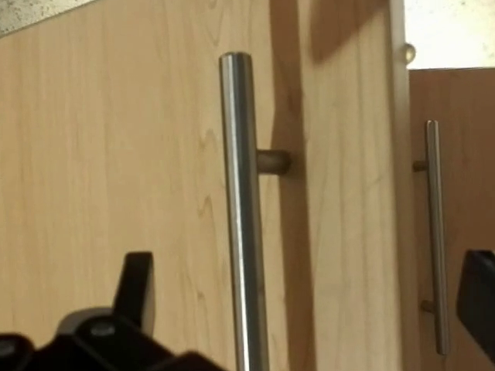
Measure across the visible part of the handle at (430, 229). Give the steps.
Real span ≈ 19.7 cm
Edge pixels: (425, 127), (437, 351)
Span in the image = √((437 − 425)² + (351 − 127)²) = 224 px
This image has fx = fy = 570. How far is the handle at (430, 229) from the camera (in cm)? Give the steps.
Distance from the camera = focal length × real span / span in the image = 570 × 19.7 / 224 = 50.1 cm
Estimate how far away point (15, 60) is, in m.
0.34
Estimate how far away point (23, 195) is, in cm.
33.9
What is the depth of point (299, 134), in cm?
22.1
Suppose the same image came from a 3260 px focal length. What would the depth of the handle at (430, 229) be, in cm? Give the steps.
Distance from the camera = focal length × real span / span in the image = 3260 × 19.7 / 224 = 286.7 cm
